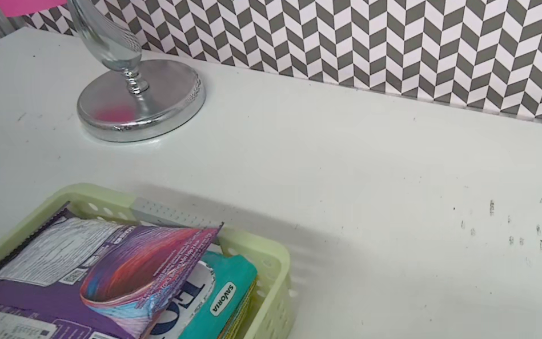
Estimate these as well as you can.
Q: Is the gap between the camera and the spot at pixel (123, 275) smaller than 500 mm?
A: yes
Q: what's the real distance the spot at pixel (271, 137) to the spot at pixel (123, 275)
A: I'd say 261 mm.
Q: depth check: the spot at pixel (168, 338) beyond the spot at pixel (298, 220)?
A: no
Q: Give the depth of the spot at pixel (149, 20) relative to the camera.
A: I'd say 666 mm.
